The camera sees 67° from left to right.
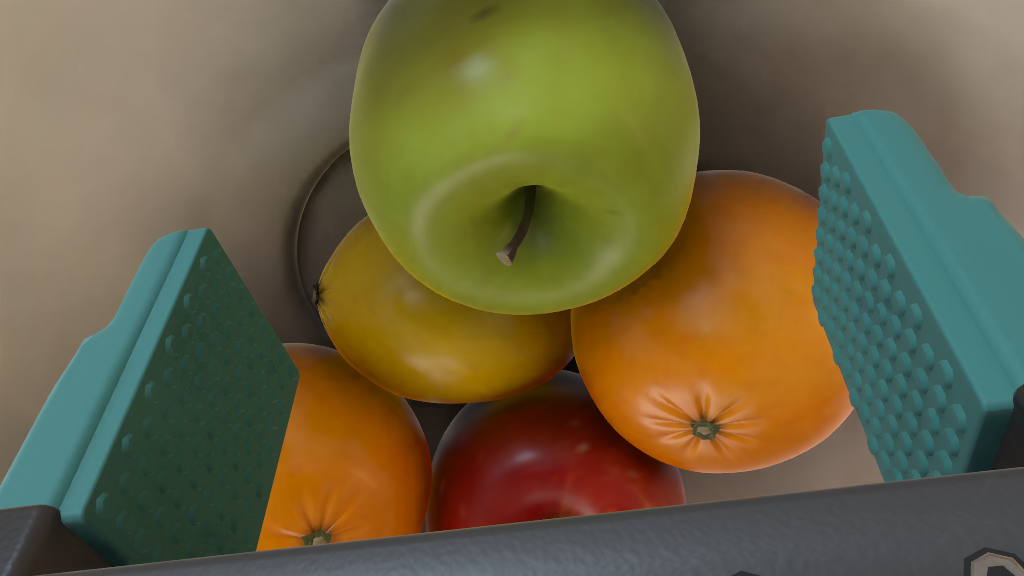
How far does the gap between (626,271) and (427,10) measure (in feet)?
0.209

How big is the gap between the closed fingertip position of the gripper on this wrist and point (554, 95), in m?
0.029

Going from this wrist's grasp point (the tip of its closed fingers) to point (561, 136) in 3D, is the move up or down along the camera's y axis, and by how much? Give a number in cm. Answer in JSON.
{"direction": "up", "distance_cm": 2.2}

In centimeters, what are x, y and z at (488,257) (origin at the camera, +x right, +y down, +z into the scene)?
(-0.5, -0.6, 16.0)

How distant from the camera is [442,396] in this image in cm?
20.3

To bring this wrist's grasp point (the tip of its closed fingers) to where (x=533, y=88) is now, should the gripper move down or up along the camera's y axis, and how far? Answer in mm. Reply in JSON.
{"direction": "up", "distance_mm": 30}

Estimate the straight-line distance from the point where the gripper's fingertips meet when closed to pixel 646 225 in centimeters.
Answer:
3.1

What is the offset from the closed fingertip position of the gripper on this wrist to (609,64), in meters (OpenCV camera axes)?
(0.015, -0.034, 0.003)

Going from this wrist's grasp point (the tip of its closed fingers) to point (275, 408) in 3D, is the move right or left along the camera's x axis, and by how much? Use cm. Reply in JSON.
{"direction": "left", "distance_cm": 4.4}

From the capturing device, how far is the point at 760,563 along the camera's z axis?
0.199 ft

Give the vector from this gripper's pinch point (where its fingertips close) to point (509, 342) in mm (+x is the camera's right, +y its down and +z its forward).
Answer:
(-3, 18, 63)

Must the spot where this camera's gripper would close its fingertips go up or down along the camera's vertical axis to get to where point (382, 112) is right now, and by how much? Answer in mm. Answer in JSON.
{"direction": "up", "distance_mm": 28}

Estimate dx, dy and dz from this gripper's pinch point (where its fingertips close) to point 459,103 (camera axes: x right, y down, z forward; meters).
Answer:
(-0.011, -0.028, 0.002)

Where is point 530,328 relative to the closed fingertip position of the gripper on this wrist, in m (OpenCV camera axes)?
(0.003, 0.014, 0.065)

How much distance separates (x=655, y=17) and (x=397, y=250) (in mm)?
67

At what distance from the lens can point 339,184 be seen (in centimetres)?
22.4

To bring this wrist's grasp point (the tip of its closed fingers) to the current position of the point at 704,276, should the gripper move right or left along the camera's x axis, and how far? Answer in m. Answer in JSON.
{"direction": "right", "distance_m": 0.039}

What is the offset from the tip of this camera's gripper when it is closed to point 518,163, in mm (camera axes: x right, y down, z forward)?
(-1, -18, 5)

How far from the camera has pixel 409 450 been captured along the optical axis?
0.657 feet

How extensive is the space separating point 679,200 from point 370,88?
62mm
